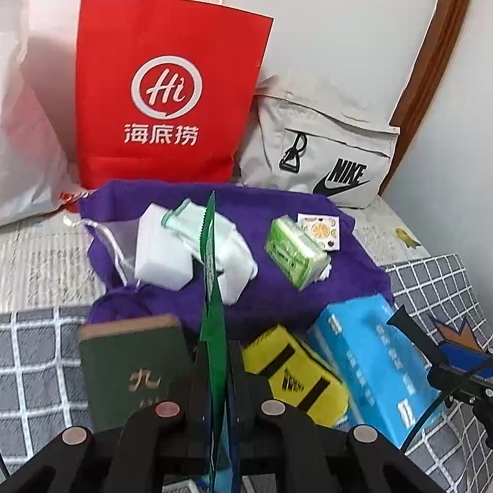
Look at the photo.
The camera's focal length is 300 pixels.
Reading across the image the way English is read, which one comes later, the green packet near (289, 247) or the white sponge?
the green packet

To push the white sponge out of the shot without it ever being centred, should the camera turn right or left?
right

